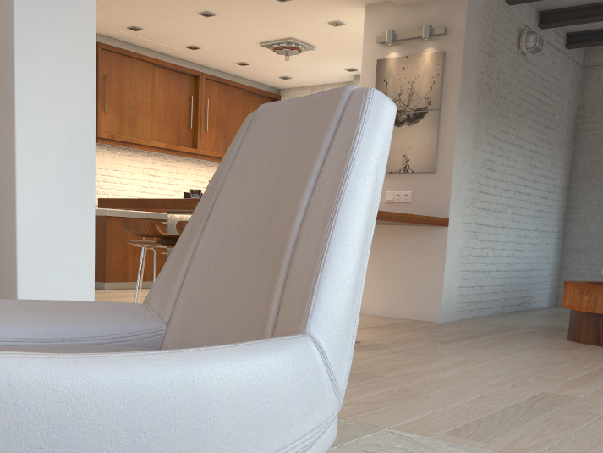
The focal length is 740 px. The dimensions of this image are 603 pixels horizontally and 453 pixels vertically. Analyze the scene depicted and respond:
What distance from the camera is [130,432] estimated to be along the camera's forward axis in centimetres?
91

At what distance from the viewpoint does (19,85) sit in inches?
133

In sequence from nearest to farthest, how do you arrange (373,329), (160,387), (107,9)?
(160,387), (373,329), (107,9)

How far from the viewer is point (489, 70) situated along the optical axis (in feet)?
23.4

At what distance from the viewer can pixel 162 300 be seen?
1.77 meters

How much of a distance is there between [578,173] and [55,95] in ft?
24.0

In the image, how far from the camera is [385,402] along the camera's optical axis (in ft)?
10.3

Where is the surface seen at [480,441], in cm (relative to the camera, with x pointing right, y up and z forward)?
(64, -76, 257)

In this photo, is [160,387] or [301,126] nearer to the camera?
[160,387]

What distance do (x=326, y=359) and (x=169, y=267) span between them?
624 mm

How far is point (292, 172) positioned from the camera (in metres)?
1.59

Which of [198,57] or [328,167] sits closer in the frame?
[328,167]

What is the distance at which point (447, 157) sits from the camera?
22.0 feet

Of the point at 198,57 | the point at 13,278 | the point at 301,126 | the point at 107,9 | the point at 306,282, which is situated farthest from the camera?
the point at 198,57

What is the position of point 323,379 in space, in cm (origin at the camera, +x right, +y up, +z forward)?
(4, -27, 131)

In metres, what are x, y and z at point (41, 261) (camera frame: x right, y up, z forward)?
(-1.22, -0.16, 3.44)

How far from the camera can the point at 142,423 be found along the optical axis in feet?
3.04

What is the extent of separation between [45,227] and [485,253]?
4920mm

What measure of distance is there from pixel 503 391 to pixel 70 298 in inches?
85.1

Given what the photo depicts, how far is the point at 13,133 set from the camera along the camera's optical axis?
3.35 metres

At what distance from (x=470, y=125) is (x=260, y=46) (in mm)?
3031

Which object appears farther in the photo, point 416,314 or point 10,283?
point 416,314

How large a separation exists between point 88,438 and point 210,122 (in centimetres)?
936
